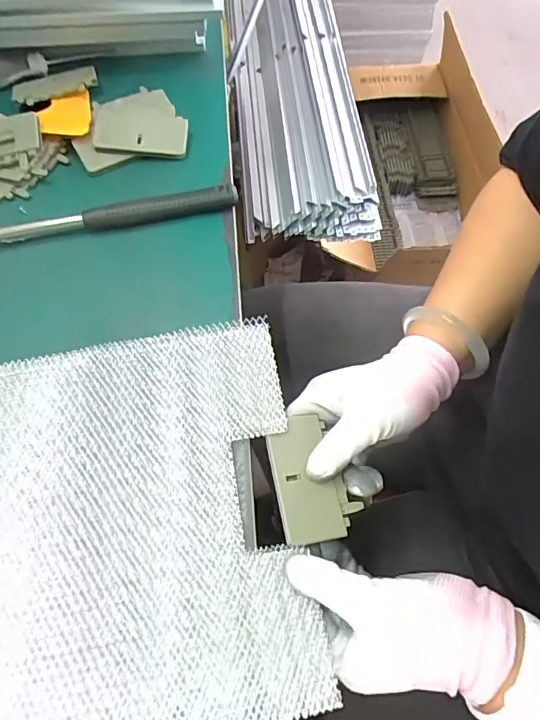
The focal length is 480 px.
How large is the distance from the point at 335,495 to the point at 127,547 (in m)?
0.138

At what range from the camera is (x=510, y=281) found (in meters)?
0.366

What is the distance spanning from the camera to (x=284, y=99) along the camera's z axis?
83.4 centimetres

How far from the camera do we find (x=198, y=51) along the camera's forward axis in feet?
1.756

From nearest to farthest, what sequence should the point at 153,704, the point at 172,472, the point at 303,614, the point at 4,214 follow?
the point at 153,704, the point at 303,614, the point at 172,472, the point at 4,214

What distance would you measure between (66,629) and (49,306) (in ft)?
0.889

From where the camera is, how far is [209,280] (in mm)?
467

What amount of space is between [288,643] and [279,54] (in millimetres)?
823

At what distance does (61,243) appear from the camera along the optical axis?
42.0 cm

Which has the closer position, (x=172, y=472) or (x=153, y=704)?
(x=153, y=704)

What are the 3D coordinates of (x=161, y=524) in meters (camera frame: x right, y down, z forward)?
(-0.070, 0.105, 0.312)

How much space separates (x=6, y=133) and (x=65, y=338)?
0.194 metres

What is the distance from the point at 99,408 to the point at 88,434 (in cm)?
1.9

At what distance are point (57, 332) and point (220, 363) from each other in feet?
0.605

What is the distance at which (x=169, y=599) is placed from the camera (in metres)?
0.294

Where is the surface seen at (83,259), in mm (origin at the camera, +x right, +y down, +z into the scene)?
(-166, -90, 431)

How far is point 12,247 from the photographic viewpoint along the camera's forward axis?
16.25 inches

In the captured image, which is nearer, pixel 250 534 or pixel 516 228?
pixel 250 534

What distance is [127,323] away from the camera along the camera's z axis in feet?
1.541

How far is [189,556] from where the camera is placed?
1.000ft

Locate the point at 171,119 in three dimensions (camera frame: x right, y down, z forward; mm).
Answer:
(-95, -232, 462)

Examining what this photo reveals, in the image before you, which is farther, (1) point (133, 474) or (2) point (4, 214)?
(2) point (4, 214)

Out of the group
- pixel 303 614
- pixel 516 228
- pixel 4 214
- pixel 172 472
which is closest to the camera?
pixel 303 614
